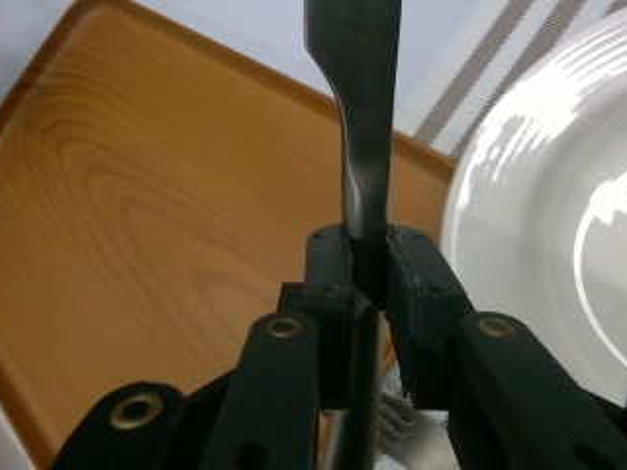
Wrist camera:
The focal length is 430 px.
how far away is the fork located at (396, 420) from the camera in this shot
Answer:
around 18.6 centimetres
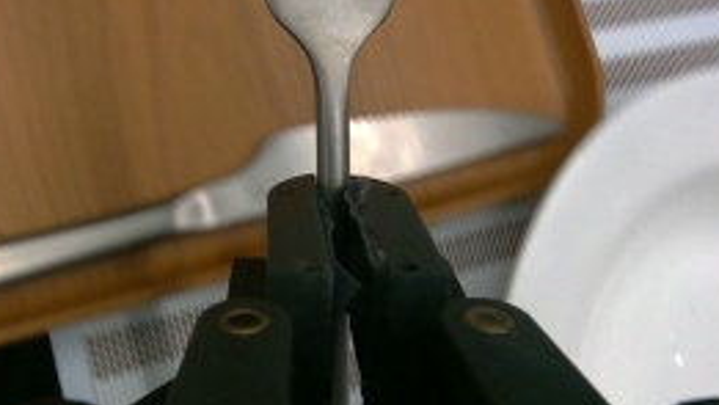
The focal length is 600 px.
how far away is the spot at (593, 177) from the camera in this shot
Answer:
around 17.0 centimetres
